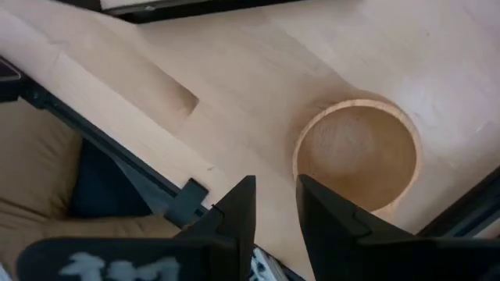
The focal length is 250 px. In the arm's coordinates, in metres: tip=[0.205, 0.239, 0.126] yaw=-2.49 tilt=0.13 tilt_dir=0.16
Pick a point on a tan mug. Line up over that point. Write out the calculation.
Tan mug: pixel (355, 156)
Spot straight below the gripper: (279, 120)
Error right in the picture ≈ 0.070 m
Error up in the picture ≈ -0.030 m
Picture right, in the arm's axes = (cos(yaw), sin(yaw)) = (cos(-2.49), sin(-2.49)) = (-0.795, -0.606)
Picture up, in the arm's axes = (-sin(yaw), cos(yaw)) = (0.606, -0.795)
Move = error right * picture right + error up * picture up = 0.070 * (-0.795, -0.606) + (-0.030) * (0.606, -0.795) = (-0.074, -0.019) m
Goal = tip + move = (0.205, 0.239) + (-0.074, -0.019) = (0.131, 0.220) m
Distance to move = sqrt((-0.074)^2 + (-0.019)^2) = 0.076 m
Lined up before the move (within 0.02 m)? 0.076 >= 0.02, so no
